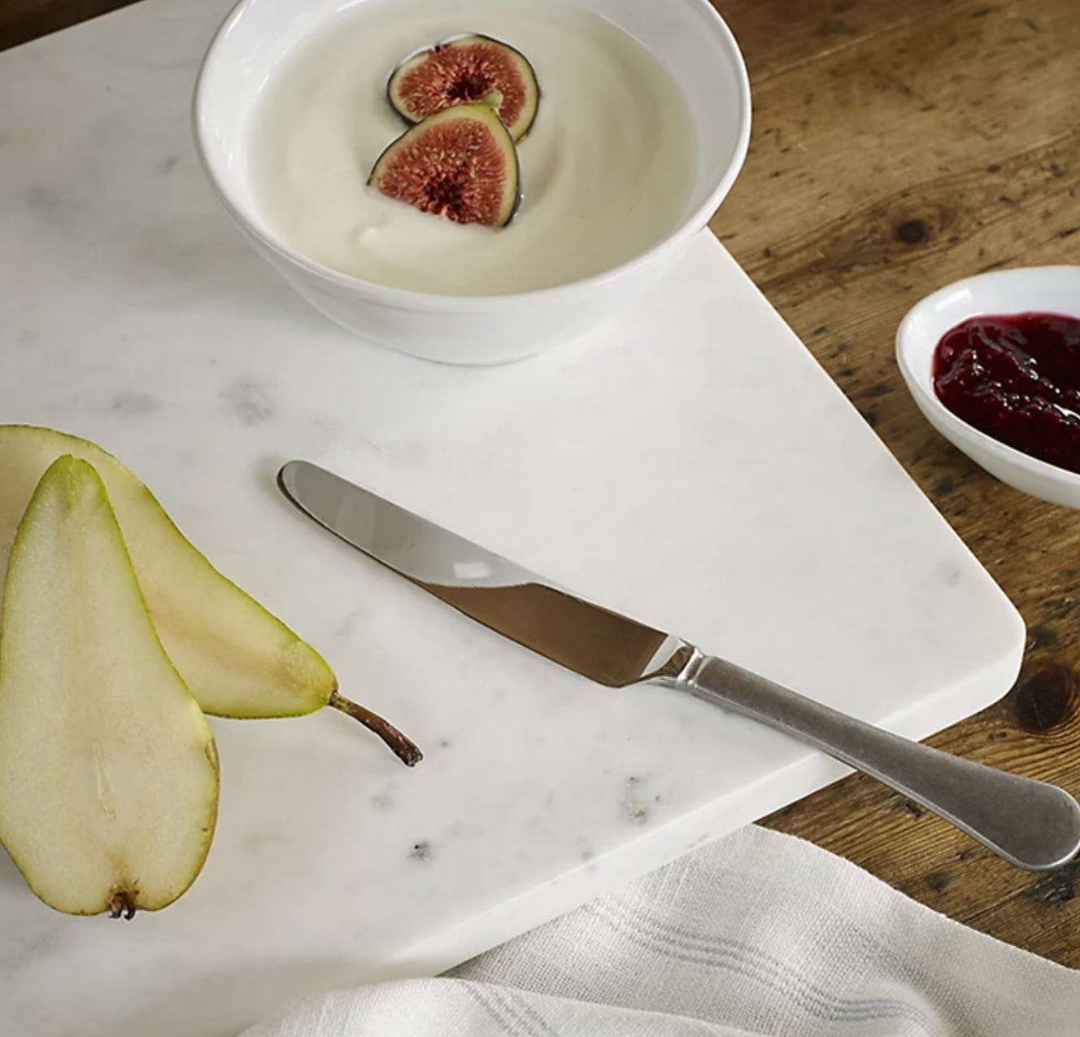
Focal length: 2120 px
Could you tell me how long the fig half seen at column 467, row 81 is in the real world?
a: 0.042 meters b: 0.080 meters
a
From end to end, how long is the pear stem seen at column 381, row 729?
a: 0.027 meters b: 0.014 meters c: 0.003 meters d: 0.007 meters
a
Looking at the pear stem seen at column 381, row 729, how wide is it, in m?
0.004 meters.
